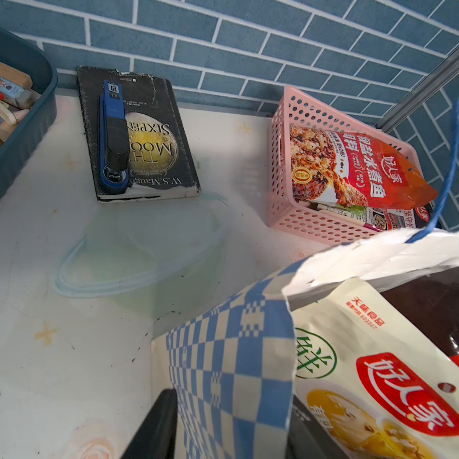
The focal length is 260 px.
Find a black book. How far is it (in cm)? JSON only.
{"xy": [163, 176], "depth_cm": 38.0}
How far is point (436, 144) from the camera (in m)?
0.65
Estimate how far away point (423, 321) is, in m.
0.18
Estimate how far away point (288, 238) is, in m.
0.46
